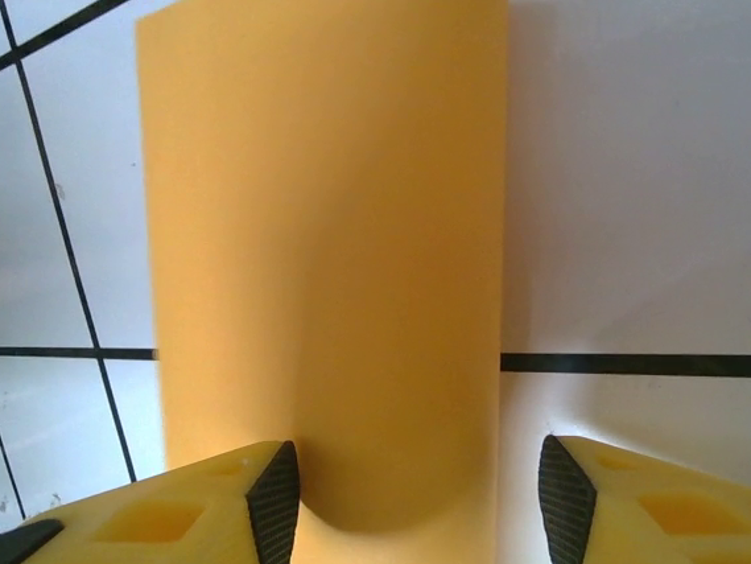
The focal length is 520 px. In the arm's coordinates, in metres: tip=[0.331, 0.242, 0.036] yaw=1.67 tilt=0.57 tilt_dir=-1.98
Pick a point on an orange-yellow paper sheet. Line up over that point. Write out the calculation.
Orange-yellow paper sheet: at (324, 91)
Going straight down, the gripper lands at: (429, 454)
Offset right in the image ≈ -0.020 m
Offset up in the image ≈ 0.065 m
Image right, in the arm's axes = (cos(yaw), sin(yaw)) = (cos(1.67), sin(1.67)) = (-0.099, 0.995)
Image up, in the arm's axes = (-sin(yaw), cos(yaw)) = (-0.995, -0.099)
Move = offset right * image right + offset up * image up = -0.020 * (-0.099, 0.995) + 0.065 * (-0.995, -0.099) = (-0.063, -0.026) m
New position = tip + move = (0.331, 0.242) + (-0.063, -0.026) = (0.268, 0.216) m
Distance to move = sqrt((-0.063)^2 + (-0.026)^2) = 0.068 m
Already lined up (within 0.02 m)? 0.068 >= 0.02, so no
